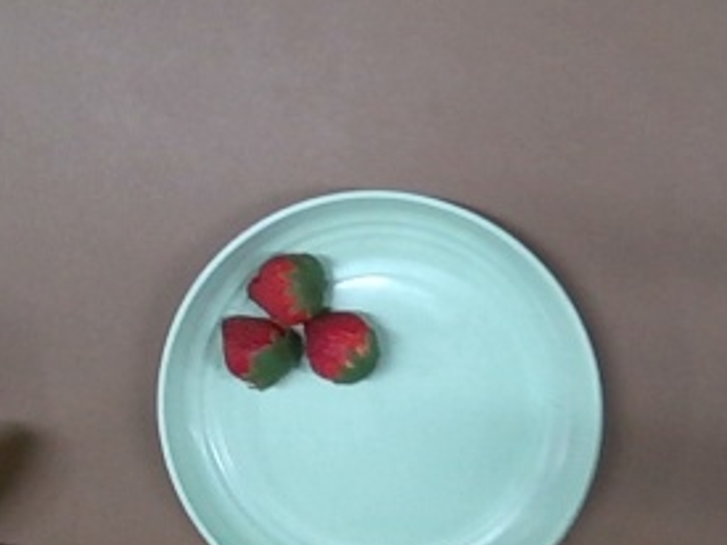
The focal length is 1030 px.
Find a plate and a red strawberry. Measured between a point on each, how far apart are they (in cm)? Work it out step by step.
Plate: at (392, 498), depth ≈ 48.5 cm
Red strawberry: at (286, 287), depth ≈ 44.0 cm
Gap across the image ≈ 10.6 cm
Depth gap = 48.5 - 44.0 = 4.5 cm
Total distance = √(gap across the image² + depth gap²) = √(10.6² + 4.5²) = 11.5 cm
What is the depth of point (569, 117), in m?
0.449
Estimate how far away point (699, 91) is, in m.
0.442
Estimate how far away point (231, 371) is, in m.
0.455
